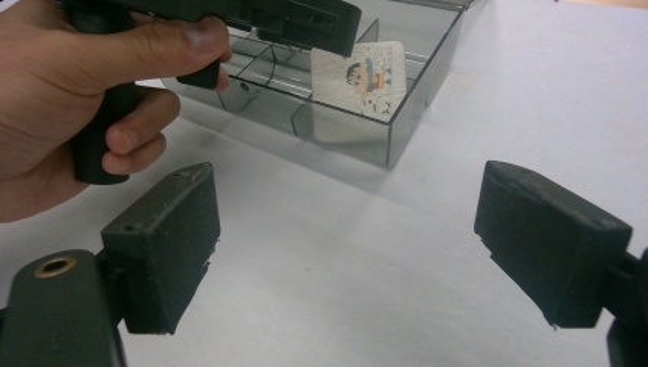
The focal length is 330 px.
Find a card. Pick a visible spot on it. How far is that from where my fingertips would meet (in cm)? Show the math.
Where the fingertips would meet: pixel (349, 208), depth ≈ 11.2 cm
Card: pixel (358, 81), depth ≈ 19.6 cm
Ahead = object depth - fingertip depth = 19.6 - 11.2 = 8.4 cm
Right of the fingertips ≈ 1.2 cm
Down from the fingertips ≈ -6.9 cm
Total distance = √(ahead² + right² + down²) = √(8.4² + 1.2² + (-6.9)²) = 10.9 cm
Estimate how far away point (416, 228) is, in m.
0.174
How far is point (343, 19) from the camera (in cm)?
15.1
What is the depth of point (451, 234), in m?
0.170
